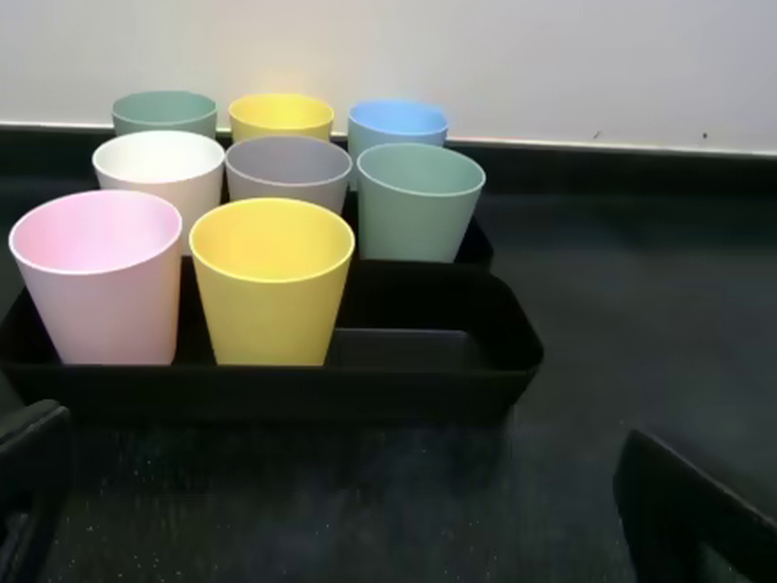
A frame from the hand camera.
Wiping the photo from its right edge toward its left edge, which gets reached sooner, the pink cup located at column 94, row 242 or the green cup located at column 408, row 193?
A) the green cup
B) the pink cup
A

For the pink cup located at column 94, row 242 to have a larger x coordinate than the green cup located at column 408, row 193, which way must the x-axis increase across the image: right or left?
A) left
B) right
A

To centre the yellow cup located at column 271, row 242 in a zoomed-in view, which direction should the image itself be dragged, left or right?
A) left
B) right
B

